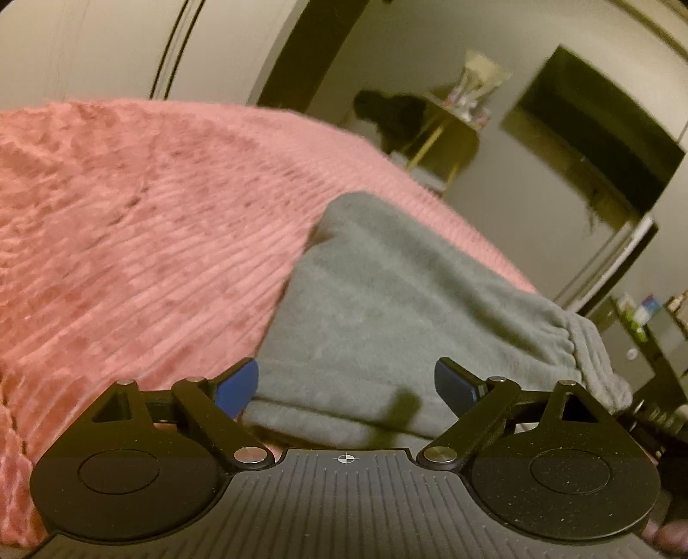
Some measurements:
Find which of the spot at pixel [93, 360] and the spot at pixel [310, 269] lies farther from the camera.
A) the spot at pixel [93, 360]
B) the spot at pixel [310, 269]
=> B)
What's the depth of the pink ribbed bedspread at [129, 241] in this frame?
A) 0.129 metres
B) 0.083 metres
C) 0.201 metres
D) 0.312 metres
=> C)
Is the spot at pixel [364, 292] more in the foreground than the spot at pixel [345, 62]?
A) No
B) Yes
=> B)
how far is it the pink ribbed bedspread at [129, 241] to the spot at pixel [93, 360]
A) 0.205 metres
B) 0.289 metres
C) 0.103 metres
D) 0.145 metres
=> C)
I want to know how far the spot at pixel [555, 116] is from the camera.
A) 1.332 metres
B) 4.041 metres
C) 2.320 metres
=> A)
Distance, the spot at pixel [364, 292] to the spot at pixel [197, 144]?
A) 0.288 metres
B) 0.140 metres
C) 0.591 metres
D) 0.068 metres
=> A)
